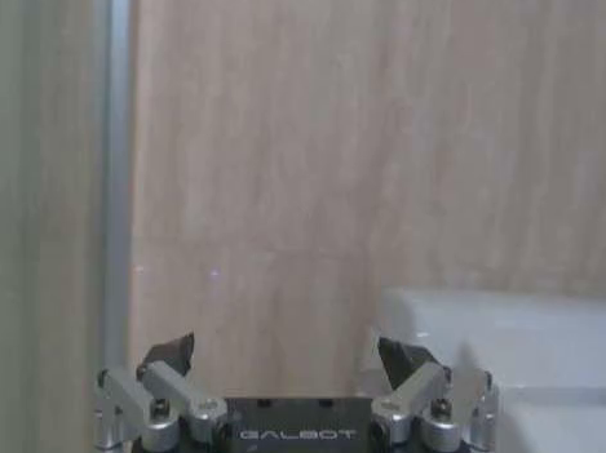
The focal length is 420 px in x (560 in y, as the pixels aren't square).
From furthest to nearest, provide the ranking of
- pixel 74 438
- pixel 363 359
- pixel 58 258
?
pixel 363 359, pixel 74 438, pixel 58 258

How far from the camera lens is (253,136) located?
61.2 cm

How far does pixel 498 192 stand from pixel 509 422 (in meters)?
0.387

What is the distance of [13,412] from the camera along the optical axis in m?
0.407

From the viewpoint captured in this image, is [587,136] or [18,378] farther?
[587,136]

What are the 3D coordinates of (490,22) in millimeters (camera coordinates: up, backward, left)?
(235, -659, -286)

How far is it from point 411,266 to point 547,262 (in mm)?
246

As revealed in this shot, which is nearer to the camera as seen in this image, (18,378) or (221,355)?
(18,378)

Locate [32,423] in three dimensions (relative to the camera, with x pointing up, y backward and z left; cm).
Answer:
(-17.2, -46.5, 31.2)

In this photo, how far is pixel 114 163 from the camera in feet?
1.826

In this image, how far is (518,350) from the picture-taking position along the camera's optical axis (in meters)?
0.468

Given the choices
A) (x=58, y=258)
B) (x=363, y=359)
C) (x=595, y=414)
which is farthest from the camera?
(x=363, y=359)

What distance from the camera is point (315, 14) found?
60.5 centimetres

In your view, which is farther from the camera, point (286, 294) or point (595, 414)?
point (286, 294)

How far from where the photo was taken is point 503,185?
2.318ft

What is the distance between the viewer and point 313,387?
0.682 metres

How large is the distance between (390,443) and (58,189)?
46.8 cm

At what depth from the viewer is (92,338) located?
1.892 feet

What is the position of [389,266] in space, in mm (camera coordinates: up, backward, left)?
(-48, -686, -138)

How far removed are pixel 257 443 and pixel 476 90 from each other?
0.648 metres

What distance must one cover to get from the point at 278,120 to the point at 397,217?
221 mm

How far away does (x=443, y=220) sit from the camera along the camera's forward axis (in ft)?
2.277

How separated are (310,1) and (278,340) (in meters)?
0.383
